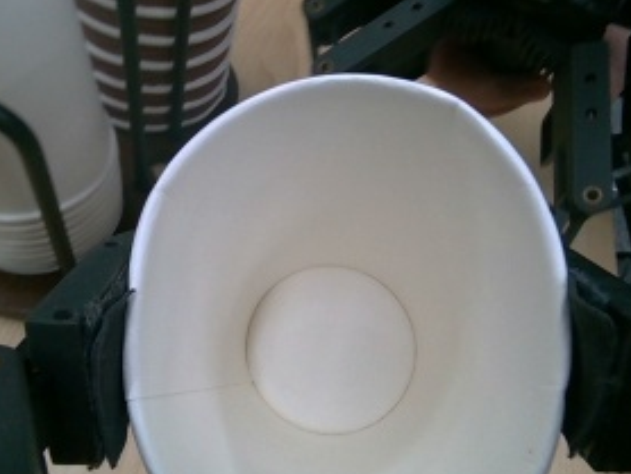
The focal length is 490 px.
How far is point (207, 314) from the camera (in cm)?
9.3
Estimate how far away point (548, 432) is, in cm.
6.9
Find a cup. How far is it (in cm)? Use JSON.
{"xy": [327, 323], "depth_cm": 11.1}
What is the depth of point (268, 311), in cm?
11.4
